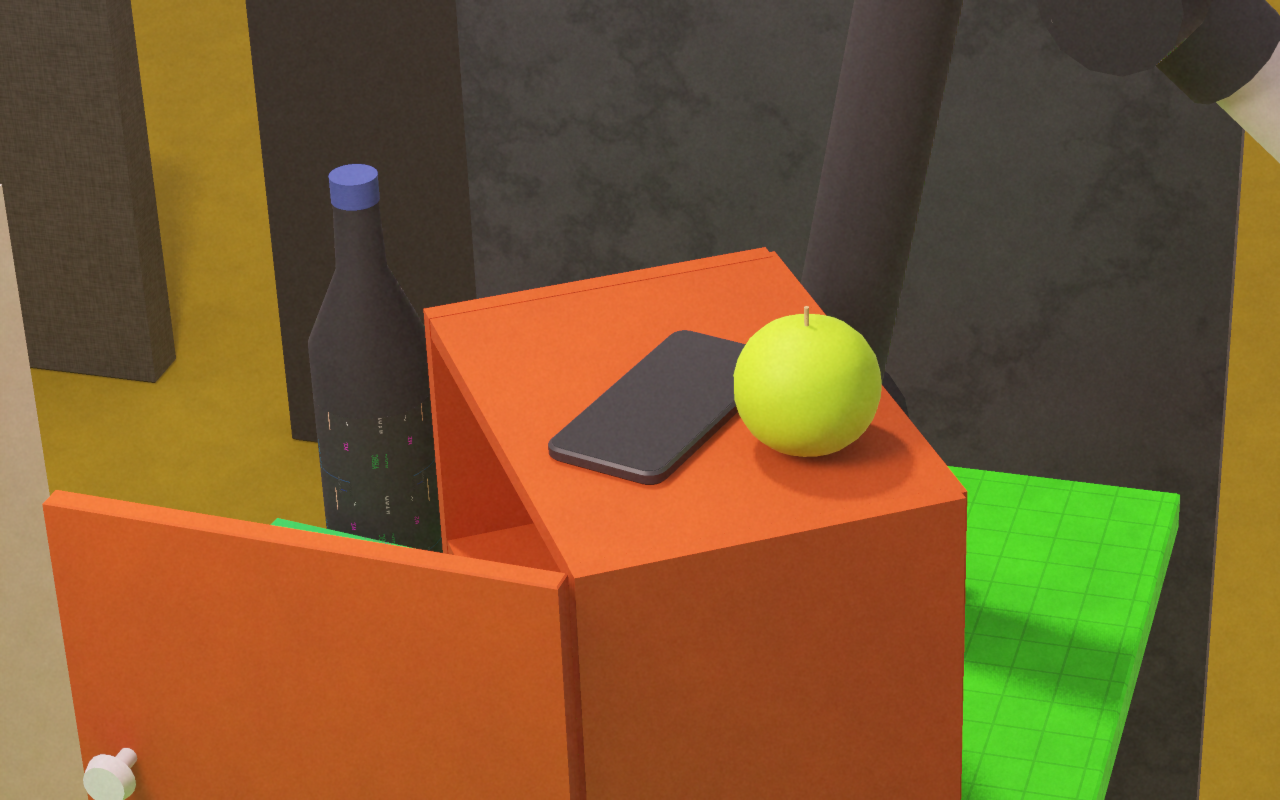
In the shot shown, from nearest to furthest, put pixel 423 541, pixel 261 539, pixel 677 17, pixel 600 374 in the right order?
pixel 261 539 → pixel 600 374 → pixel 423 541 → pixel 677 17

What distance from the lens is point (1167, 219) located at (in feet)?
7.136

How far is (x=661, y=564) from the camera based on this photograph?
4.889 feet

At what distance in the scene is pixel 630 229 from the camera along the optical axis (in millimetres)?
2307

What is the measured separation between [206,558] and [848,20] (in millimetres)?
808

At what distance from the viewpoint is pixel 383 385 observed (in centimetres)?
191.6

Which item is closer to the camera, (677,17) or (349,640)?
(349,640)

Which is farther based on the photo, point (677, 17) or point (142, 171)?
point (142, 171)

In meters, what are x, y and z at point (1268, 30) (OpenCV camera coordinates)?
(0.317, -0.186, 1.552)

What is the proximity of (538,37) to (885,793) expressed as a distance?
82.3cm

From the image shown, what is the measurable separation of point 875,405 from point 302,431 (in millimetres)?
2183

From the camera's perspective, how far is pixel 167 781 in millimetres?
1624

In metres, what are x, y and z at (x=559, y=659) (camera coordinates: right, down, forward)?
(-0.039, 0.126, 1.493)

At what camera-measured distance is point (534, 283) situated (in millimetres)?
2355

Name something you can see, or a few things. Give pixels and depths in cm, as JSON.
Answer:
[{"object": "phone", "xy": [655, 411], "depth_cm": 159.8}]

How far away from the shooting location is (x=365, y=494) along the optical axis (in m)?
1.954

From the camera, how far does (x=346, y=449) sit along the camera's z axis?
1.941 m

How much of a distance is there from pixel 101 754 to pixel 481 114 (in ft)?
2.603
